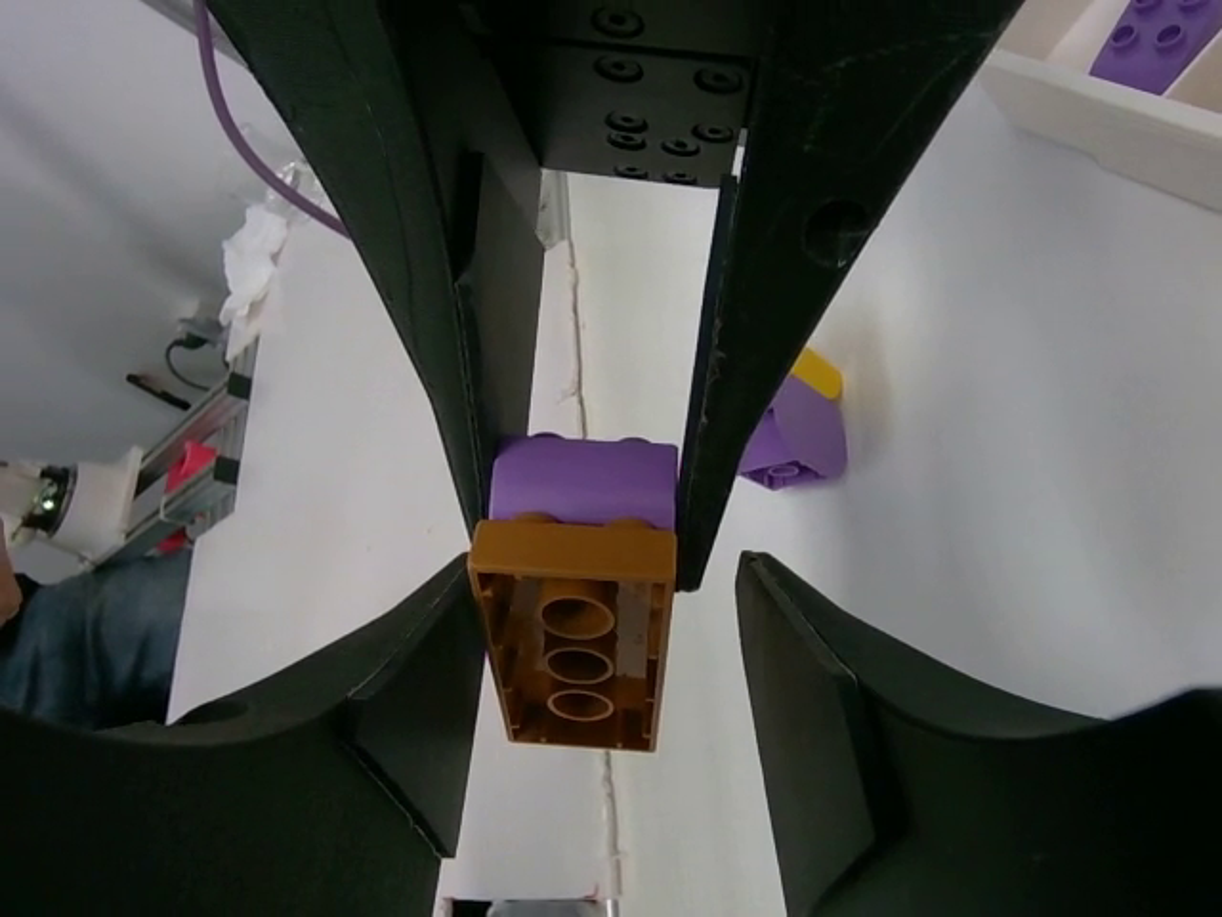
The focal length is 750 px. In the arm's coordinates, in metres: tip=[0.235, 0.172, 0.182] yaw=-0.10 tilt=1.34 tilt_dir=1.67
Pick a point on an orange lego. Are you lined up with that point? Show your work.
Orange lego: pixel (573, 650)
Spot straight below the gripper: (948, 675)
Offset right in the picture ≈ 0.004 m
Offset up in the picture ≈ -0.016 m (as if seen from straight overhead; perspective puts the point's pixel above the landing spot)
Picture right, in the arm's axes = (cos(yaw), sin(yaw)) = (cos(-0.10), sin(-0.10)) = (0.995, -0.100)
Picture up, in the arm's axes = (-sin(yaw), cos(yaw)) = (0.100, 0.995)
Move = offset right * picture right + offset up * picture up = 0.004 * (0.995, -0.100) + (-0.016) * (0.100, 0.995) = (0.002, -0.016) m
Goal = tip + move = (0.235, 0.172) + (0.002, -0.016) = (0.237, 0.156) m
Distance to move = sqrt(0.002^2 + (-0.016)^2) = 0.016 m
Lined up (within 0.02 m)? 0.016 < 0.02, so yes
